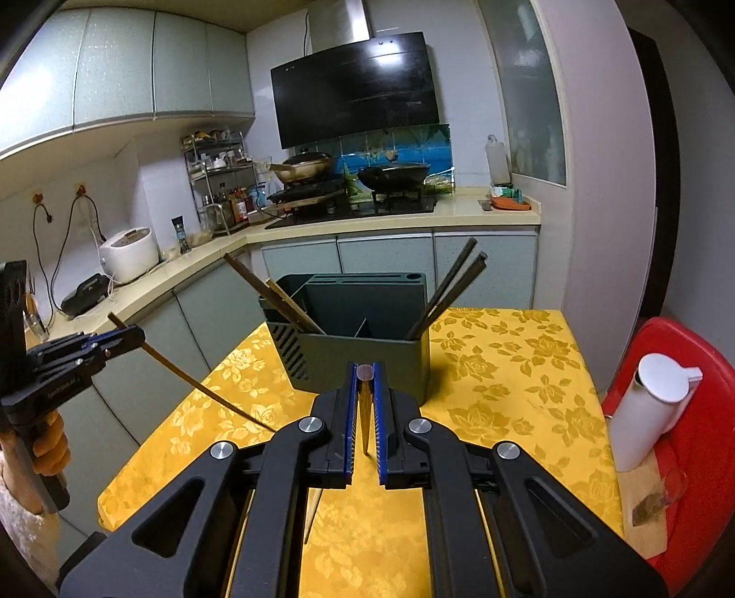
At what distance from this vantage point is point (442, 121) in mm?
1189

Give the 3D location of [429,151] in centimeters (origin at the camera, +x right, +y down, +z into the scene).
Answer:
(33.5, -77.3, 128.4)

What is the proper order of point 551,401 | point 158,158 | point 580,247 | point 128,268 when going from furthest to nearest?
point 158,158, point 128,268, point 580,247, point 551,401

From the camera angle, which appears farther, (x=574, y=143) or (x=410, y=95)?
(x=410, y=95)

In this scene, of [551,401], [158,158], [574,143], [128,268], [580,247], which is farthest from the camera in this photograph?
[158,158]

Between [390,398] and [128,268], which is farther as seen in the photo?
[128,268]

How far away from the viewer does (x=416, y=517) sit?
0.218 metres

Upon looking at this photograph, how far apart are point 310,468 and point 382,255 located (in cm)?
100.1

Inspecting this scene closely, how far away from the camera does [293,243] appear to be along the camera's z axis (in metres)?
1.117

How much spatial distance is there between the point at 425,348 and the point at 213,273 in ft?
3.114

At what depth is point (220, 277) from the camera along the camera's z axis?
1.034 m

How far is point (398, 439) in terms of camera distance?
73 mm

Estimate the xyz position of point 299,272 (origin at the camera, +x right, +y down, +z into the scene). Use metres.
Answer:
(-0.274, -0.124, 1.171)

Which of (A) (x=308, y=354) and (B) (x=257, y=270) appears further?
(B) (x=257, y=270)

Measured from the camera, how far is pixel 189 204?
48.41 inches

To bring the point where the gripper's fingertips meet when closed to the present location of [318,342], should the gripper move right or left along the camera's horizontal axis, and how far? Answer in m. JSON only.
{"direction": "left", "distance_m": 0.060}

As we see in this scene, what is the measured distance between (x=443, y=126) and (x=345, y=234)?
0.808 meters

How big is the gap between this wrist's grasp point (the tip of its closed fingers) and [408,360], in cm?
19.8

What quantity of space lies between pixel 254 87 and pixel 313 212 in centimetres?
102.8

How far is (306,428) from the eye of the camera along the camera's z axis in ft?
0.239

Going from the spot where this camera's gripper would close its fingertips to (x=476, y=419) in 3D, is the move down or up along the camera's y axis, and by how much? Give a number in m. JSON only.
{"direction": "down", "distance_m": 0.114}

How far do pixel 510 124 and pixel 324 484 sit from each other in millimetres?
1495

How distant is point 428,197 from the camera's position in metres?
1.281

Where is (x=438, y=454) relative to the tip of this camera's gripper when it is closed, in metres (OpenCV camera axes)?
(0.018, 0.003, -0.066)

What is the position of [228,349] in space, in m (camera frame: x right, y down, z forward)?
(-0.571, 0.202, 1.083)

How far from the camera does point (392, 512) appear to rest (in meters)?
0.229

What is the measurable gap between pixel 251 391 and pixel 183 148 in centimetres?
138.7
